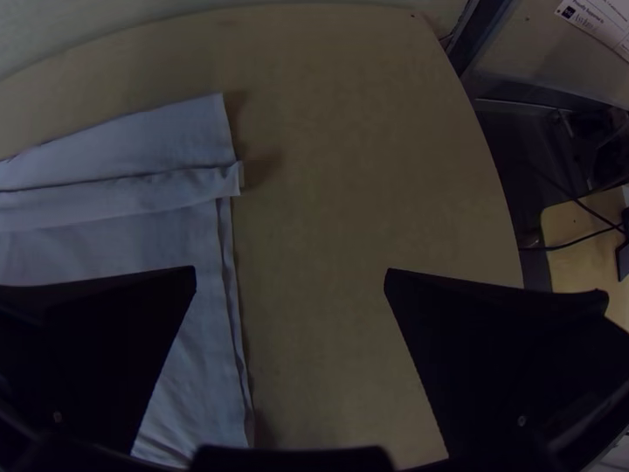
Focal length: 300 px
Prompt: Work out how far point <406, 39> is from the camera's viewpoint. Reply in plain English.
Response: Depth: 34.8 centimeters.

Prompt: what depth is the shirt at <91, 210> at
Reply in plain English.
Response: 25.0 centimeters or so.

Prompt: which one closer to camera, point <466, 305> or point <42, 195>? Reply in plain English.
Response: Going with point <466, 305>.

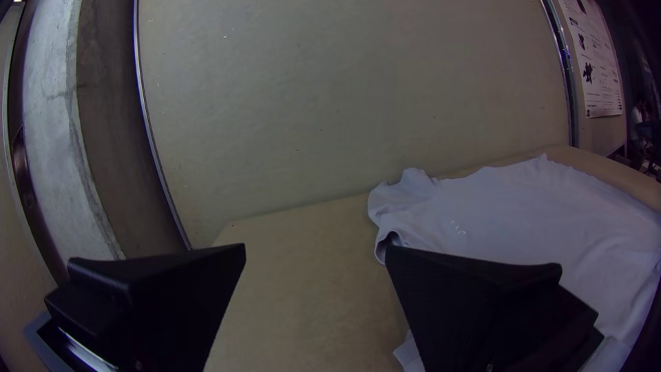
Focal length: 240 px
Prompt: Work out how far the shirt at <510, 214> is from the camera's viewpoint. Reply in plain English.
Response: Depth: 29.7 centimeters.

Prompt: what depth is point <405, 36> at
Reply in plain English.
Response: 47.7 centimeters or so.

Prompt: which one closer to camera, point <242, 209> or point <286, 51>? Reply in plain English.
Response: Going with point <286, 51>.

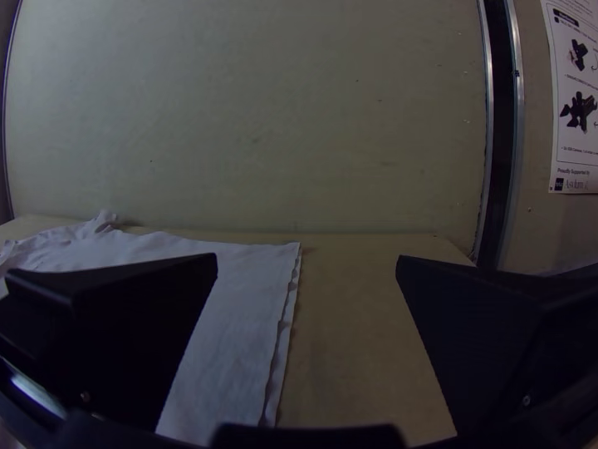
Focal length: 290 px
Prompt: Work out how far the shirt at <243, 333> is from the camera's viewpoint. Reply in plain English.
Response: Depth: 28.5 centimeters.

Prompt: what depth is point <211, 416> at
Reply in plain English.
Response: 18.1 centimeters or so.

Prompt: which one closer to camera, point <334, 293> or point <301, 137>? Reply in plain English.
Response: Going with point <334, 293>.

